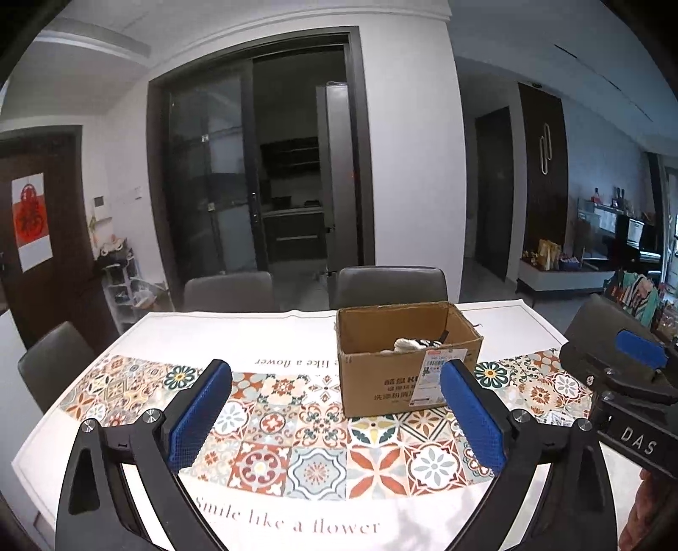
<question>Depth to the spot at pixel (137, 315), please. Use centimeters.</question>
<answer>158.3 centimeters</answer>
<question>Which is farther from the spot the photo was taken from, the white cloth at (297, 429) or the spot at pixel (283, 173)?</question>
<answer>The spot at pixel (283, 173)</answer>
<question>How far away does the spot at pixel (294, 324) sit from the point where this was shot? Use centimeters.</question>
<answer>75.2 centimeters</answer>
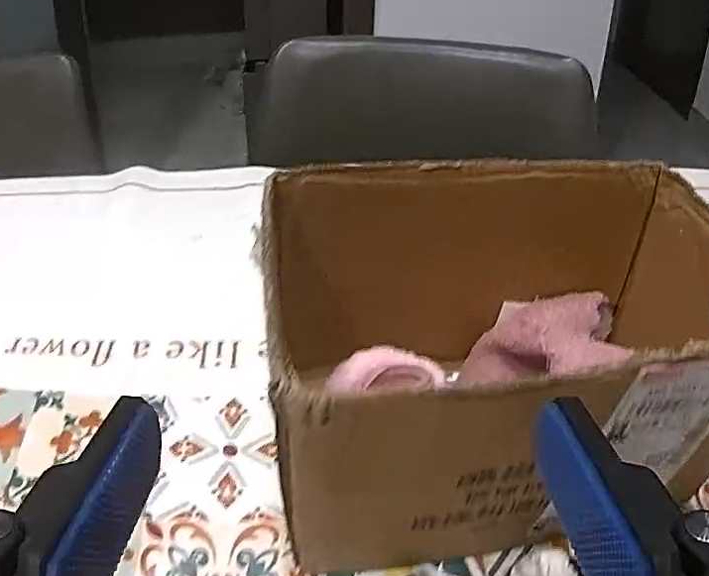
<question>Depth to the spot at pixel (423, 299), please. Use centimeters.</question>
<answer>36.1 centimeters</answer>
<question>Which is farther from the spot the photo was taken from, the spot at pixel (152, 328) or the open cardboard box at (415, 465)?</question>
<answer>The spot at pixel (152, 328)</answer>
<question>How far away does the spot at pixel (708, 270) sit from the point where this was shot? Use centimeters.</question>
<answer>29.0 centimeters</answer>
